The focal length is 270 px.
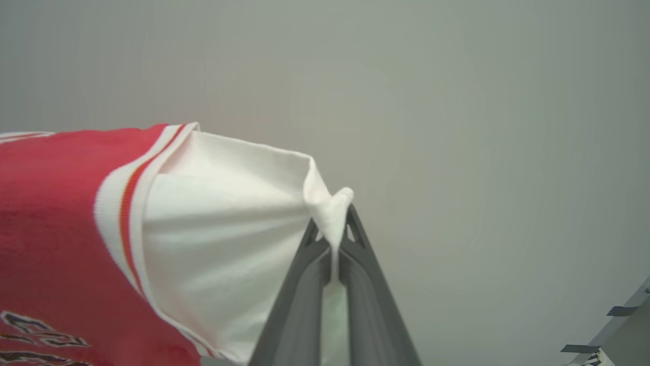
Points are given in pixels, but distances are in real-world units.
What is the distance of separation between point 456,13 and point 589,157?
20.6cm

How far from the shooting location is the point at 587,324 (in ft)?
1.254

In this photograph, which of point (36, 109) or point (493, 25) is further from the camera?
point (36, 109)

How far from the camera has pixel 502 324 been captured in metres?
0.377

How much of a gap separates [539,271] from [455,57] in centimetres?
29.8

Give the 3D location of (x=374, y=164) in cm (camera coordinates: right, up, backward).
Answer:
(5.1, 1.9, -26.8)

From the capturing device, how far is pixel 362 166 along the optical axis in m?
0.269

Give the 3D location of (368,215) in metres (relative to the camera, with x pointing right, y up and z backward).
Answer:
(0.049, -0.036, -0.295)

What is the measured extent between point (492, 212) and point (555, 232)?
9.0cm

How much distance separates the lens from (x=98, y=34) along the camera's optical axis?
0.218 m

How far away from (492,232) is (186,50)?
367 millimetres

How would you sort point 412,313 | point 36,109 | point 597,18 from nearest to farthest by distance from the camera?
1. point 597,18
2. point 36,109
3. point 412,313

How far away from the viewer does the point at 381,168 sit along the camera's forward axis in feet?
0.886

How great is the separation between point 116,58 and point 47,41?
6.4 centimetres

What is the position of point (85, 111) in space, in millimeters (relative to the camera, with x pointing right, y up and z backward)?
(-231, 69, -247)

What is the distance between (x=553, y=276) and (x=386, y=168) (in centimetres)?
28.1

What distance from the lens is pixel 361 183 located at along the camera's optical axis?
0.912 feet

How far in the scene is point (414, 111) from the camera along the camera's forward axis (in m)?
0.244

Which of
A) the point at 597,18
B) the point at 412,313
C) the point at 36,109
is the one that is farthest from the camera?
the point at 412,313

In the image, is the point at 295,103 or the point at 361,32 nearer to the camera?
the point at 361,32

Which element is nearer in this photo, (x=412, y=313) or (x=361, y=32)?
(x=361, y=32)

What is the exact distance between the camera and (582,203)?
285 millimetres

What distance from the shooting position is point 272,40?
0.220 m
